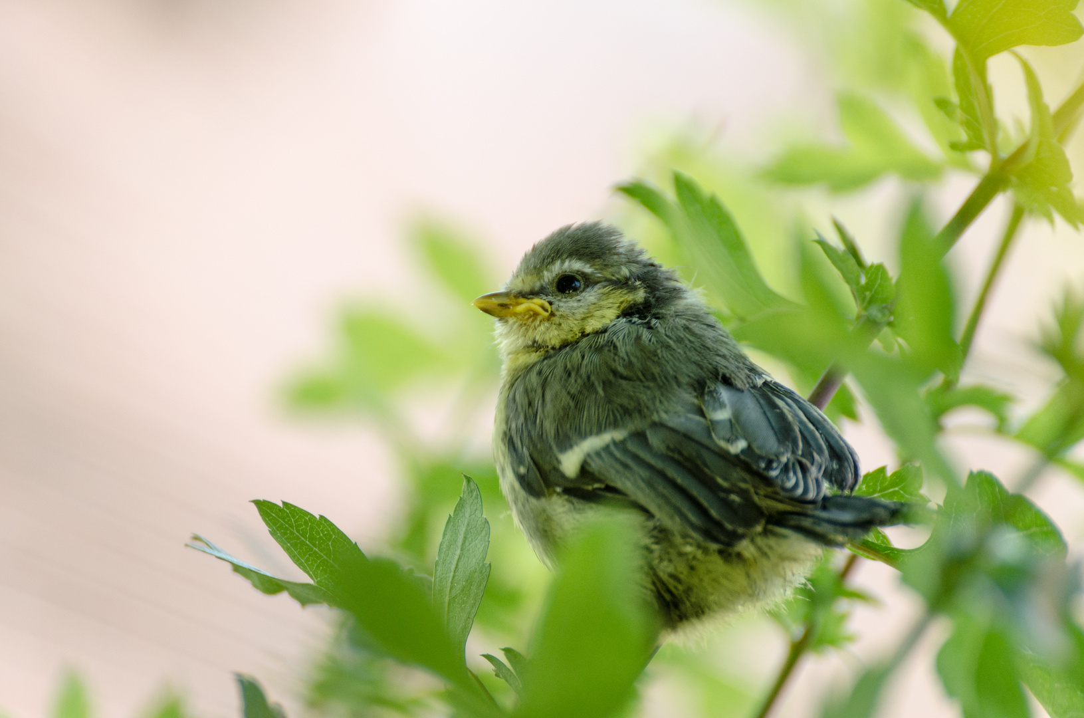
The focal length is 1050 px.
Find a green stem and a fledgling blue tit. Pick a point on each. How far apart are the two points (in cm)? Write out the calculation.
Green stem: pixel (989, 279), depth ≈ 15.1 cm
Fledgling blue tit: pixel (662, 432), depth ≈ 16.4 cm
Difference across the image ≈ 5.1 cm
Depth difference = 16.4 − 15.1 = 1.3 cm
Total distance = √(difference across the image² + depth difference²) = √(5.1² + 1.3²) = 5.3 cm
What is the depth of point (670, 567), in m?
0.154
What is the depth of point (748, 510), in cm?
14.9
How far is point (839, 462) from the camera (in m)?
0.158
